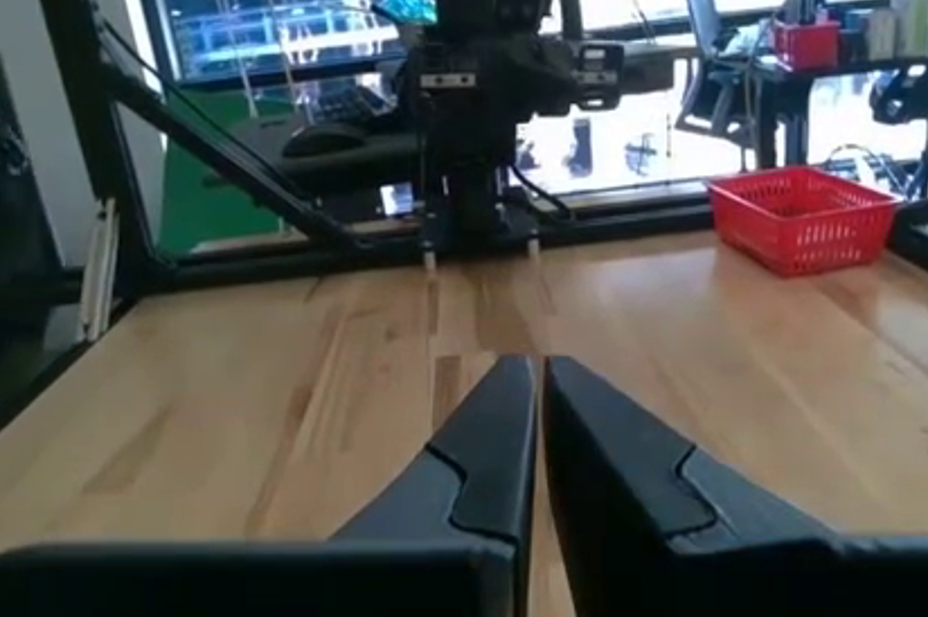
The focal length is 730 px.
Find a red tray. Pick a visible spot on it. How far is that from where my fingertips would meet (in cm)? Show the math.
Where the fingertips would meet: pixel (547, 383), depth: about 10.9 cm
Red tray: pixel (809, 221), depth: about 59.7 cm
Ahead = object depth - fingertip depth = 59.7 - 10.9 = 48.8 cm
Right of the fingertips: about 26.2 cm
Down from the fingertips: about -4.9 cm
Total distance = sqrt(ahead^2 + right^2 + down^2) = sqrt(48.8^2 + 26.2^2 + (-4.9)^2) = 55.6 cm
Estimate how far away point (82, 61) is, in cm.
67.9
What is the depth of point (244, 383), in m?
0.547
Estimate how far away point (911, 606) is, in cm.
3.6
